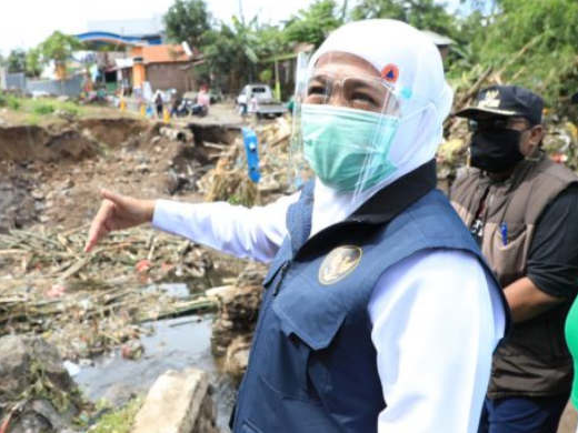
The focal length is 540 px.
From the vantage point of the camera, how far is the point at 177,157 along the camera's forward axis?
656 inches

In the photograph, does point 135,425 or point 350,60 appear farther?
point 135,425

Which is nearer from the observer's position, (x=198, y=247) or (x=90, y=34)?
(x=198, y=247)

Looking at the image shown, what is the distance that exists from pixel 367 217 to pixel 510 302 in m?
1.32

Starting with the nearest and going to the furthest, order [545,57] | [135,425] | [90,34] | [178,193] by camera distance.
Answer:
1. [135,425]
2. [545,57]
3. [178,193]
4. [90,34]

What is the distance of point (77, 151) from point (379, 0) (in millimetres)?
15703

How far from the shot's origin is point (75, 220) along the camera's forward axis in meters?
12.3

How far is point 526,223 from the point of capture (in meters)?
2.30

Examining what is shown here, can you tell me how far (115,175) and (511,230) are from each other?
14.4 meters

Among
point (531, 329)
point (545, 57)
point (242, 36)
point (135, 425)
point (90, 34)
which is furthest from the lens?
point (90, 34)

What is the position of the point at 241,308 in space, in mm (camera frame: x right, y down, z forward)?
(-539, 1040, 6062)

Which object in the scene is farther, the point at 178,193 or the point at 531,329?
the point at 178,193

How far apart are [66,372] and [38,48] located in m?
30.3

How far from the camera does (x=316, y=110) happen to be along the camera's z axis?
1.31 meters

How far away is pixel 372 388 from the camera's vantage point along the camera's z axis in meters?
1.11

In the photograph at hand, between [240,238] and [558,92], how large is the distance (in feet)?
28.7

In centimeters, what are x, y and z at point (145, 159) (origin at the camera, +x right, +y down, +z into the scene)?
(-451, -180, 1652)

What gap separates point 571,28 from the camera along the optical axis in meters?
9.35

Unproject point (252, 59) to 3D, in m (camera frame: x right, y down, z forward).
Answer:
(-2.00, -8.63, 29.37)

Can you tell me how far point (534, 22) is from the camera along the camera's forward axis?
9857mm

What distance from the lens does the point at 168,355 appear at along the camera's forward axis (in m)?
6.48

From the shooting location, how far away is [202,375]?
3.46m

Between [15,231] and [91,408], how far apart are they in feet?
27.2
